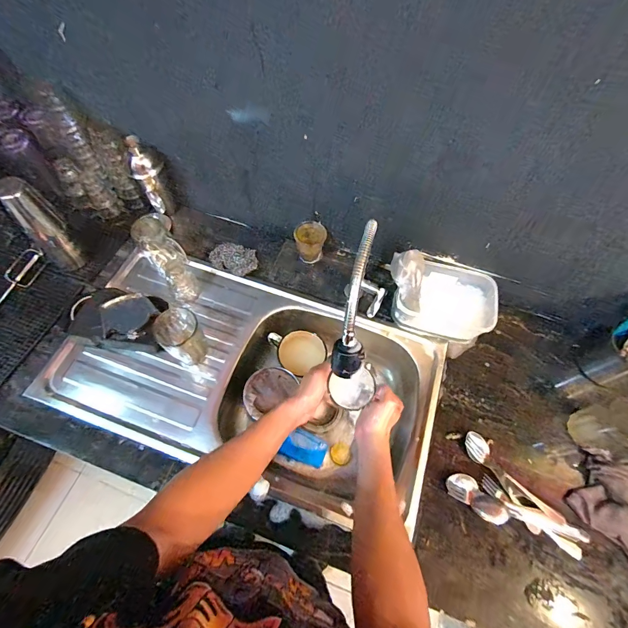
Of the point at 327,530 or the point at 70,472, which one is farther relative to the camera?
the point at 70,472

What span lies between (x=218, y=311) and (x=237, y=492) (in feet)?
1.38

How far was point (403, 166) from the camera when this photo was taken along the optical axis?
0.67 m

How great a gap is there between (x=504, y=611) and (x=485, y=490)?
16.8 cm

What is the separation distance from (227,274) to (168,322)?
182mm

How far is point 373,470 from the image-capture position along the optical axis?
49.8 centimetres

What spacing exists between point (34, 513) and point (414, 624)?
58.80 inches

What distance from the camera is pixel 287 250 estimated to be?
2.725 ft

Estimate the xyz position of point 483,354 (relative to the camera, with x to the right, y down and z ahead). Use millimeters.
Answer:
(360, 87, 723)

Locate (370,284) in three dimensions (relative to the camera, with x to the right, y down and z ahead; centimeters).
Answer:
(12.2, -6.4, 73.1)

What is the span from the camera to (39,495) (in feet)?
4.19

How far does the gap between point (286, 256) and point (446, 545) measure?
65.5 cm

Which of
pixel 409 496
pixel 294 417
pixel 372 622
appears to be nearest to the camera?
pixel 372 622

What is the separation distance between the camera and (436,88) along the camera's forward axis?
1.958 feet

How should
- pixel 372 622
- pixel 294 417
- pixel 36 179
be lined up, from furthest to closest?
pixel 36 179 → pixel 294 417 → pixel 372 622

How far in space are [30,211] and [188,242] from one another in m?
0.31

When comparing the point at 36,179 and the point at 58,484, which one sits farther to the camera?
the point at 58,484

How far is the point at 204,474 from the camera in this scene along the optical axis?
0.42 meters

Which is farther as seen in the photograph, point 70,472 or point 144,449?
point 70,472

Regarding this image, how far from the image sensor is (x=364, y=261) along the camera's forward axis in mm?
463

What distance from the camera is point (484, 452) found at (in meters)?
0.62

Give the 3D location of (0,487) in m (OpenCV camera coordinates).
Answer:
(-1.031, 0.571, 1.121)

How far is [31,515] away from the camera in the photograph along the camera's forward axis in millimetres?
1243
